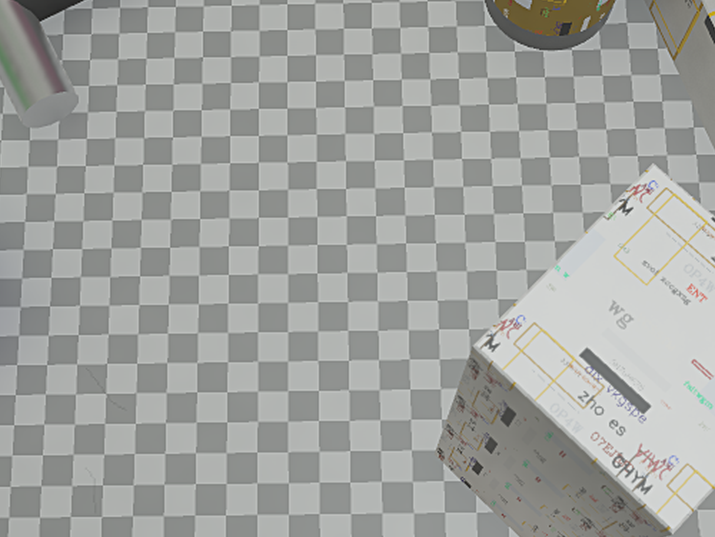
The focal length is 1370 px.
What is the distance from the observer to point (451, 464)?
549 mm

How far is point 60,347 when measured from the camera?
0.576 m

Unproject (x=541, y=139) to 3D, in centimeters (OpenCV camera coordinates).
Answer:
(8.0, -5.6, 60.1)

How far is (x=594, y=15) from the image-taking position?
0.588m

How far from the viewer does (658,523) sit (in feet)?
1.187

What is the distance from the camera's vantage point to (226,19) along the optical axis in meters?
0.618

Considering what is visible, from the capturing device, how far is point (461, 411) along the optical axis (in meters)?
0.452

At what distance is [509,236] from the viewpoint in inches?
23.19

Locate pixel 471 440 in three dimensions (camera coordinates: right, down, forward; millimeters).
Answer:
(39, 60, 477)

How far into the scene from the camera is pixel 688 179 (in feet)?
1.956

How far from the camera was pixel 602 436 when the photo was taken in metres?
0.365
